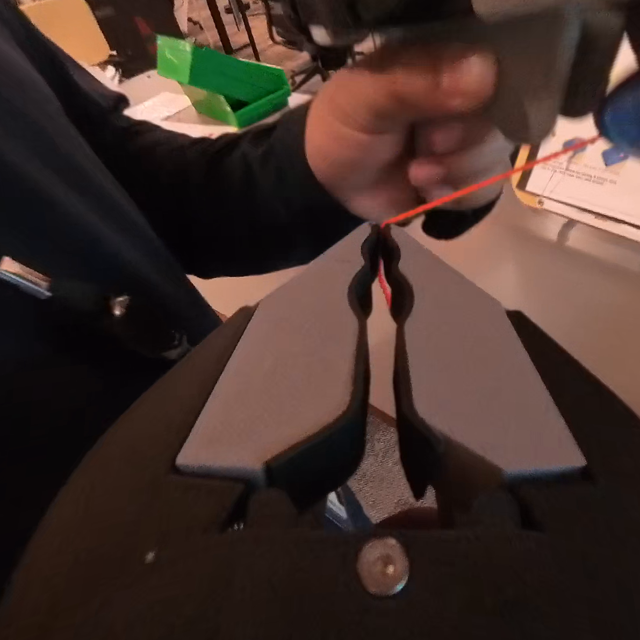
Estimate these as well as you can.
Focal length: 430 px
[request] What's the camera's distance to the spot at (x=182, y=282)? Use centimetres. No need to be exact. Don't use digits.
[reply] twenty-eight centimetres
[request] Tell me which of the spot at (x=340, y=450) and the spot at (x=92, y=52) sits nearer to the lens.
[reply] the spot at (x=340, y=450)
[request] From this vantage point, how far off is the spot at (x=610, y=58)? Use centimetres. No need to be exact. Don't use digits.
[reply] twelve centimetres
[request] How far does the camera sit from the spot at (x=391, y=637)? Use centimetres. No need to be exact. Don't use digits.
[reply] five centimetres
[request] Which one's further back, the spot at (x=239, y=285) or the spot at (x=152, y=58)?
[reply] the spot at (x=152, y=58)
